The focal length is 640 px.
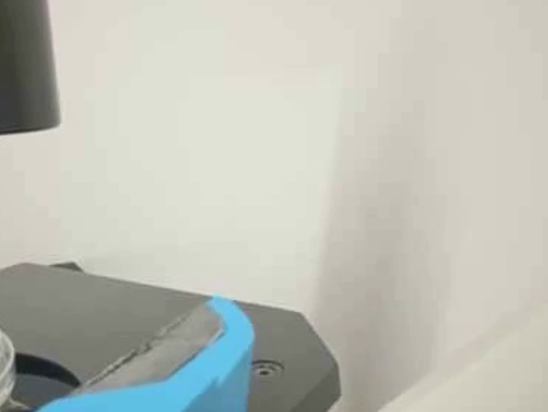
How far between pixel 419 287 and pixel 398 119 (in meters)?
0.077

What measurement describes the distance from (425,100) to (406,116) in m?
0.011

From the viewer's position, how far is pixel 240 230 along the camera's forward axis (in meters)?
0.385

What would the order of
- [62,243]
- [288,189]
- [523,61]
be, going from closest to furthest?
[523,61] < [288,189] < [62,243]

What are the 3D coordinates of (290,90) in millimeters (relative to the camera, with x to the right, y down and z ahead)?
(8, -59, 339)

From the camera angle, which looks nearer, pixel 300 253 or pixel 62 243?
pixel 300 253

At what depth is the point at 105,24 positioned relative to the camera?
40.1cm

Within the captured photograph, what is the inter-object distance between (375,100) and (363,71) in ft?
0.048

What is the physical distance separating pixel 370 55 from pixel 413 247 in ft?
0.296

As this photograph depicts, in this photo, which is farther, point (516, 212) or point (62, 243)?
point (62, 243)

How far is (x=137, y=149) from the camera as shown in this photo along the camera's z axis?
0.418 m

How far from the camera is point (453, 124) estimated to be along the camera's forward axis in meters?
0.285

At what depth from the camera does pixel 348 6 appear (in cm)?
30.9

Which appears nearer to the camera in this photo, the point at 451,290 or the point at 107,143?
the point at 451,290

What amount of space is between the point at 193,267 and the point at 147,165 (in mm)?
73

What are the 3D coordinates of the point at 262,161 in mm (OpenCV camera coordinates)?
(-7, -25, 362)

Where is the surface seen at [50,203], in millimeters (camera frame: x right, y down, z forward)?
(-173, -2, 482)

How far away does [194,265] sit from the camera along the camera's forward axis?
41.5 centimetres

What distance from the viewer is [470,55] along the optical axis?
27.5cm

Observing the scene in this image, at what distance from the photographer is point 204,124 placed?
1.251 feet

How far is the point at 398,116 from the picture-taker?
0.302 m

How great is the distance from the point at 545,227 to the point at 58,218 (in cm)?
34.7

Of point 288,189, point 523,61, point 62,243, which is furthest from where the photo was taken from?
point 62,243
